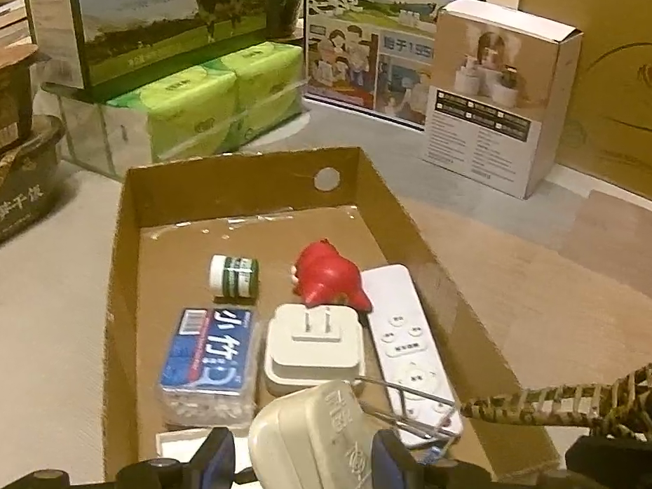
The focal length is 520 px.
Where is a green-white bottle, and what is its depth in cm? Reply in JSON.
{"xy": [233, 276], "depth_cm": 37.8}
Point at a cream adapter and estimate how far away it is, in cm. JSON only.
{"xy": [316, 465], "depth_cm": 13.4}
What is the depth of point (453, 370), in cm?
33.1
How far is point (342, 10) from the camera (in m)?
0.593
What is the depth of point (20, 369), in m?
0.343
